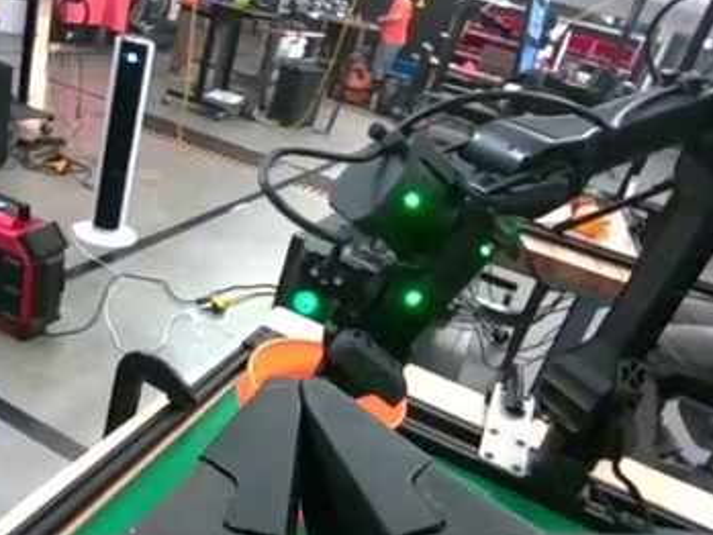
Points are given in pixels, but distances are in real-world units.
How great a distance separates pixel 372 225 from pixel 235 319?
2.282 m

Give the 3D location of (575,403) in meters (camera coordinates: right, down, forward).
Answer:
(0.207, 0.132, 0.676)

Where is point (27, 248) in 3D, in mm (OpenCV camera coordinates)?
(-1027, -64, 1939)

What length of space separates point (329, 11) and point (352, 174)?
5305mm

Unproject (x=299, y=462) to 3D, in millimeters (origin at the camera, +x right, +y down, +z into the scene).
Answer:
(-7, 24, 81)

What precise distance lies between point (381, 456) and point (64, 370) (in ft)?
7.137

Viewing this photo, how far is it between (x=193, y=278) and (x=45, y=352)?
3.026ft

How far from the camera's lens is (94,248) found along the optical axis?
287.5 centimetres

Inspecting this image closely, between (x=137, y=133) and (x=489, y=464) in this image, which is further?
(x=137, y=133)

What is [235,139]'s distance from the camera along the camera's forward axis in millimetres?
5024

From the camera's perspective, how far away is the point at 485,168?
19.12 inches

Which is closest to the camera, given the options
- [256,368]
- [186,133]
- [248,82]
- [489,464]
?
[256,368]

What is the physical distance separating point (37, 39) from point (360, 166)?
415.7 cm

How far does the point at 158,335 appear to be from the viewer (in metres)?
2.388

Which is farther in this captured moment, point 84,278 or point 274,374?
point 84,278

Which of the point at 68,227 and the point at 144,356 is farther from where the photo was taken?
the point at 68,227

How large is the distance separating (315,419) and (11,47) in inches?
186.42

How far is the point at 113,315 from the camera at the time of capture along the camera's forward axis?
2411 millimetres

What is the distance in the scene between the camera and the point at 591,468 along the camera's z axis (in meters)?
0.718

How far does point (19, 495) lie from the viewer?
4.934 feet

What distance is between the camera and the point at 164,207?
11.752 feet

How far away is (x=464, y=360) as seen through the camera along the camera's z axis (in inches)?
107.94

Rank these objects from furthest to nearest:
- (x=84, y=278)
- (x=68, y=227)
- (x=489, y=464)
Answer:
(x=68, y=227) > (x=84, y=278) > (x=489, y=464)
